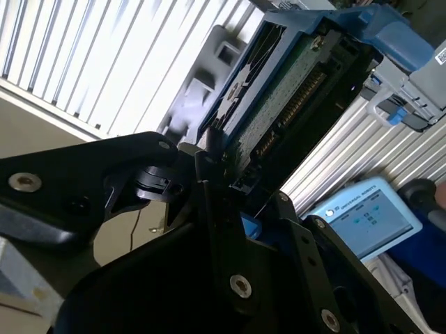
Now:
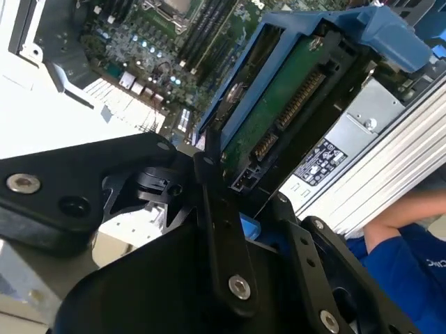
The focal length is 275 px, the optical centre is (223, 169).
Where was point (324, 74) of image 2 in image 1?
moved
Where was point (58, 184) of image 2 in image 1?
on the gripper
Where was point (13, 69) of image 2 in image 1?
out of view
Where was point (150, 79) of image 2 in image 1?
out of view
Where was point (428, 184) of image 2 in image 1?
out of view
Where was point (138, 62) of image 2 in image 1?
out of view
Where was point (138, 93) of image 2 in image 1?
out of view
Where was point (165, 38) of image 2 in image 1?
out of view
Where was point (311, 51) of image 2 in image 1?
on the gripper
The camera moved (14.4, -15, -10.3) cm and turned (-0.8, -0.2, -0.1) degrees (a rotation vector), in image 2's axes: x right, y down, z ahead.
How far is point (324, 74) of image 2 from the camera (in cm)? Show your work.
Same point in image 1: it moved, so can't triangulate
Estimated depth: about 9.7 cm
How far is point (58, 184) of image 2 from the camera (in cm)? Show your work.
Same point in image 1: it moves with the camera, so can't triangulate
Estimated depth: about 6.8 cm
